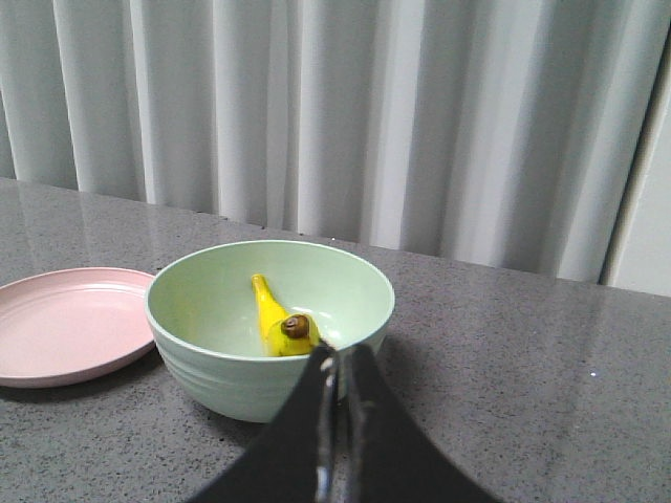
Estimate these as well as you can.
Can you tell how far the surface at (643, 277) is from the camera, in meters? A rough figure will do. 0.65 meters
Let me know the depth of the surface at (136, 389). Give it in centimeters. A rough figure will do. 44 centimeters
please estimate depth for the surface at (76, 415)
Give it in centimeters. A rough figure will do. 40 centimeters
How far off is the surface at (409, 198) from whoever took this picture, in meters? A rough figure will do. 0.71 meters
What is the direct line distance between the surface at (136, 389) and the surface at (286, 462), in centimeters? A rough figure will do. 41 centimeters
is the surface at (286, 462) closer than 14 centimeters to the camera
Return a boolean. true
